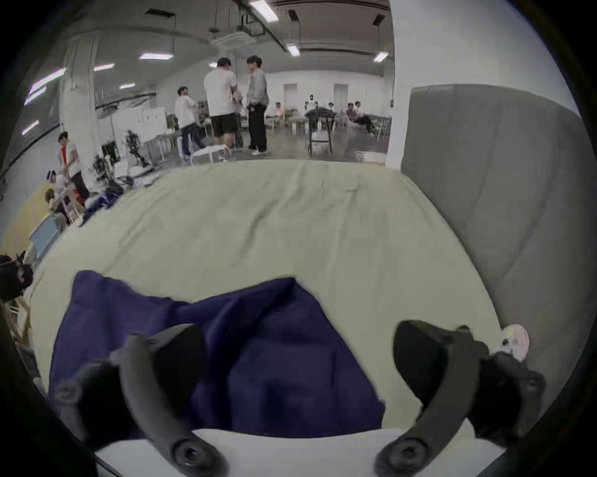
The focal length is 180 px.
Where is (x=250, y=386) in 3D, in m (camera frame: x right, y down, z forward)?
(-0.048, 0.149, 0.134)

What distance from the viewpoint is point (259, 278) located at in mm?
251

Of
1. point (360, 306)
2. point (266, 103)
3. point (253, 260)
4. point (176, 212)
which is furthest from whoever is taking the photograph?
point (266, 103)

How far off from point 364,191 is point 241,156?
2.87 m

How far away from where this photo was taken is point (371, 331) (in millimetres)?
184

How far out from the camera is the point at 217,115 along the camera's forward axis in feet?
6.54

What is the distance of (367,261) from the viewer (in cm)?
26.7

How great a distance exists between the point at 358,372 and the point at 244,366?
122 mm

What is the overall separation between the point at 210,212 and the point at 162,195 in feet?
1.15

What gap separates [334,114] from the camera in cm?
223.9

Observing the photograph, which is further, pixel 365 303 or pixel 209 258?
pixel 209 258

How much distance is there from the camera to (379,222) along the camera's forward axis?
0.34 metres

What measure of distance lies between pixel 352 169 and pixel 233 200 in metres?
0.43

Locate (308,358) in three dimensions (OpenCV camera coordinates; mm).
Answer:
(10, 125, 159)

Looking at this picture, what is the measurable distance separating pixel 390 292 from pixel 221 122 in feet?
9.52

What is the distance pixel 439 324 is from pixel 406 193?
15.51 inches

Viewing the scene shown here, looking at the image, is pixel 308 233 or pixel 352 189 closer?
pixel 308 233

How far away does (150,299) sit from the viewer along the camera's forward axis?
0.670ft

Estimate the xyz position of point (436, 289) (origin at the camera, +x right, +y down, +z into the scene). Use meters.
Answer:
(0.214, 0.078, 0.214)

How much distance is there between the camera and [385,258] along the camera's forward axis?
0.879ft

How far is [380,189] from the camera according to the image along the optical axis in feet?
1.52

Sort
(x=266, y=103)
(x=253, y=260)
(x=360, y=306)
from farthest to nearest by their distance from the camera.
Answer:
1. (x=266, y=103)
2. (x=253, y=260)
3. (x=360, y=306)
